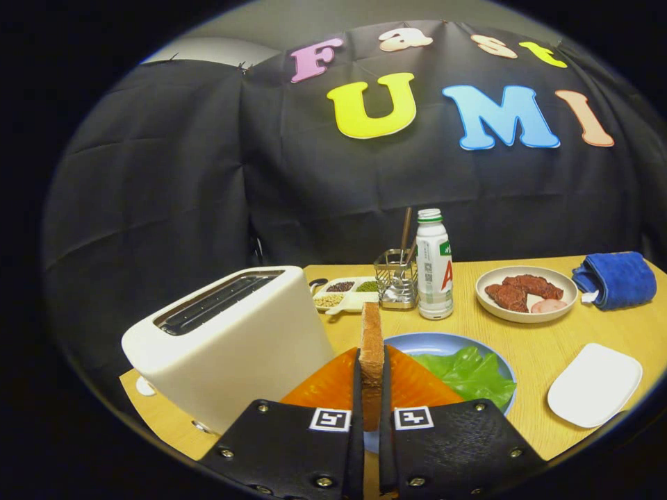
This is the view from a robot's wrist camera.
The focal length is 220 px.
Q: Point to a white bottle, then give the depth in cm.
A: (434, 267), 31 centimeters
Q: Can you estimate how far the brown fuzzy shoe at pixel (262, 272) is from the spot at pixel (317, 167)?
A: I don't see the brown fuzzy shoe anywhere in the frame.
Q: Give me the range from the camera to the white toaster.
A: That's 14 centimeters.
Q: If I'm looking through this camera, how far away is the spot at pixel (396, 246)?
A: The depth is 71 centimeters.
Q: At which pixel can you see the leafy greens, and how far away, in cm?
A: (469, 372), 18 centimeters
